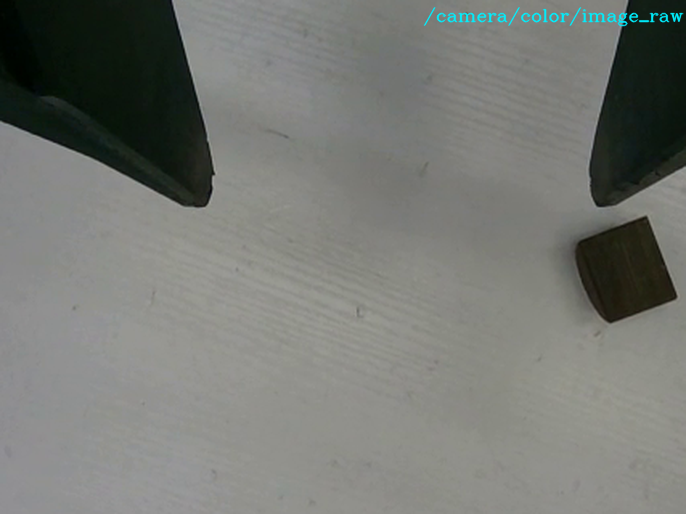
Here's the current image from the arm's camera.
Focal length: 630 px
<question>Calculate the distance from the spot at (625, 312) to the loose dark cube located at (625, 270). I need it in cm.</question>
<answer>1.6 cm</answer>
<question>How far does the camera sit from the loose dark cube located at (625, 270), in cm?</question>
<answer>24.0 cm</answer>
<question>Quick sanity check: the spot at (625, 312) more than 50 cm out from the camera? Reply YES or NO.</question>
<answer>NO</answer>
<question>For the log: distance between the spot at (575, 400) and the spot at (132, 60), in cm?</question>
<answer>21.7 cm</answer>
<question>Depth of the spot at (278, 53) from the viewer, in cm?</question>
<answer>26.7 cm</answer>
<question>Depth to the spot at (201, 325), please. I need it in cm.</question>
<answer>26.7 cm</answer>
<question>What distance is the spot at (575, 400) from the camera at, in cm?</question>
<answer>25.5 cm</answer>
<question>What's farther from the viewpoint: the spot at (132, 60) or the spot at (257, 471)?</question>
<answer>the spot at (257, 471)</answer>
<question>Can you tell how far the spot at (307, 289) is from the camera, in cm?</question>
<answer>26.4 cm</answer>
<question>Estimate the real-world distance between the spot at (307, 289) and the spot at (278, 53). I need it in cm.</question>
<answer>9.9 cm</answer>
